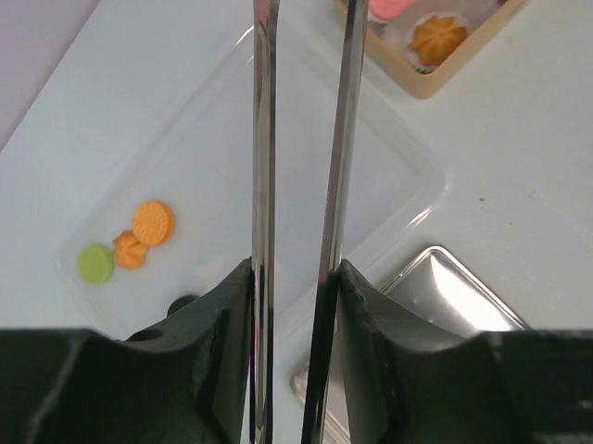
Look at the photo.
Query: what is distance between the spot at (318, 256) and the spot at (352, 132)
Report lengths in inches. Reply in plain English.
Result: A string stretched from the spot at (318, 256) to the spot at (352, 132) would measure 4.7 inches.
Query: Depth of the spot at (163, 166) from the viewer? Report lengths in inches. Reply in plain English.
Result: Looking through the camera, the spot at (163, 166) is about 15.3 inches away.
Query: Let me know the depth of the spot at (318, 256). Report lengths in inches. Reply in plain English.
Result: In this image, the depth of the spot at (318, 256) is roughly 13.4 inches.
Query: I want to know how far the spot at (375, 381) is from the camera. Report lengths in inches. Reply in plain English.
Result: From where the picture was taken, the spot at (375, 381) is about 2.9 inches away.
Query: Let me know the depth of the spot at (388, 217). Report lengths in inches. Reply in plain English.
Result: The spot at (388, 217) is at a depth of 12.7 inches.
